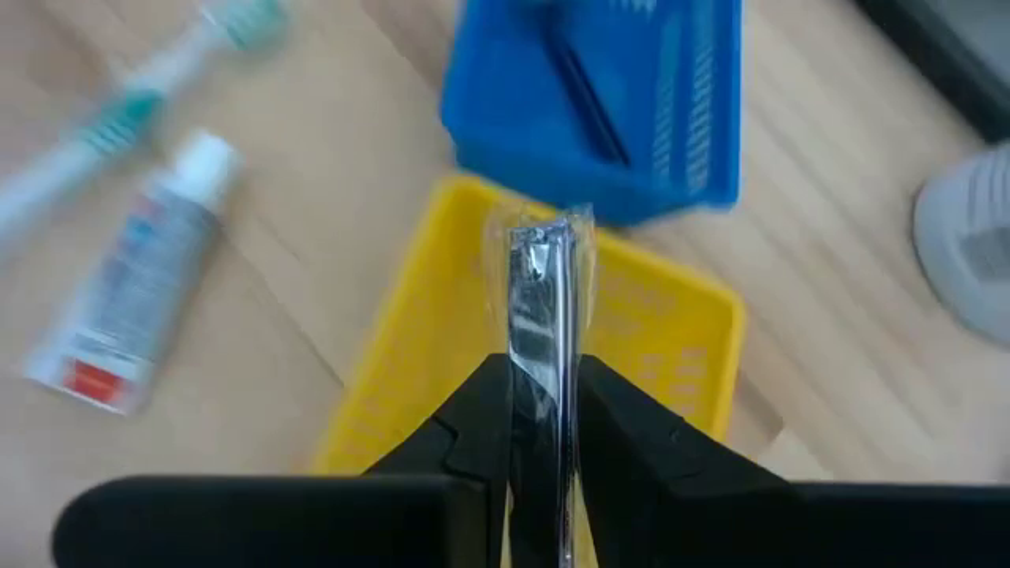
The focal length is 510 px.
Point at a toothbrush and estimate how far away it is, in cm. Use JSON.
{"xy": [97, 149], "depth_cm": 19.6}
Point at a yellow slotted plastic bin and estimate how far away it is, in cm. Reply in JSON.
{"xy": [665, 336], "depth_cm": 20.1}
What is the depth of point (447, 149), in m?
0.233
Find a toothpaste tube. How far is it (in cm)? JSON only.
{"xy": [100, 354], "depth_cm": 17.1}
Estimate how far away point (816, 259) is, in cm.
26.5
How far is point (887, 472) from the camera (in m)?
0.240
